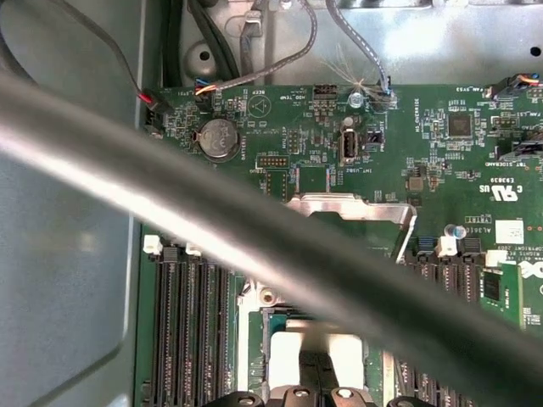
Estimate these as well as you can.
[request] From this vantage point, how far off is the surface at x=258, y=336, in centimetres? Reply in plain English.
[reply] Relative to the camera, the surface at x=258, y=336 sits at a depth of 16.5 cm.
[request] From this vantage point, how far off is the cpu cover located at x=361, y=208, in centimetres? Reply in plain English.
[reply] Relative to the camera, the cpu cover located at x=361, y=208 sits at a depth of 11.4 cm.
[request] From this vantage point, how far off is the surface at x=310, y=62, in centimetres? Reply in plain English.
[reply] Relative to the camera, the surface at x=310, y=62 sits at a depth of 19.0 cm.
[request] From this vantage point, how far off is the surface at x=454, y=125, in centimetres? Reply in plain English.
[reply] Relative to the camera, the surface at x=454, y=125 sits at a depth of 16.9 cm.
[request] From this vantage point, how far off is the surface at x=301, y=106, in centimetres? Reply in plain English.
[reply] Relative to the camera, the surface at x=301, y=106 sits at a depth of 17.5 cm.
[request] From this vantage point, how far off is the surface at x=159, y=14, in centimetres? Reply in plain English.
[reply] Relative to the camera, the surface at x=159, y=14 sits at a depth of 19.4 cm.
